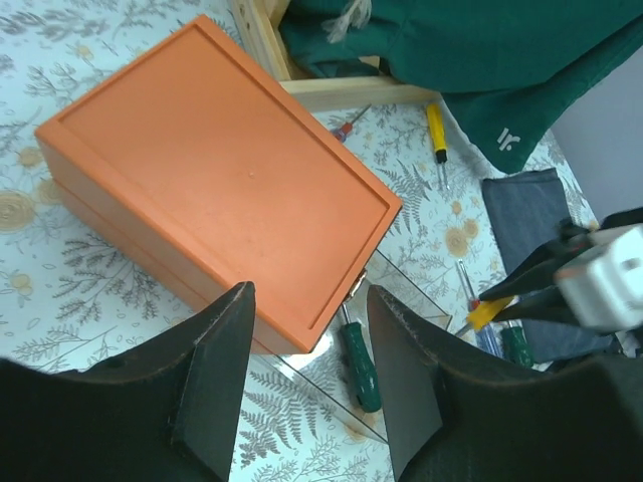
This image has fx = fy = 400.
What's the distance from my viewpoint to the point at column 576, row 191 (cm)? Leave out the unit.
74.9
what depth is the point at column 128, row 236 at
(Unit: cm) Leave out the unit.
31.2
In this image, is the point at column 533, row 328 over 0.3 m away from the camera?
yes
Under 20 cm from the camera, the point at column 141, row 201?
no
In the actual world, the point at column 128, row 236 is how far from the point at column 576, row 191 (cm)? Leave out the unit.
79.1
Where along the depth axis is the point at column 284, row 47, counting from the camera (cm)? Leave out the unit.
52.2
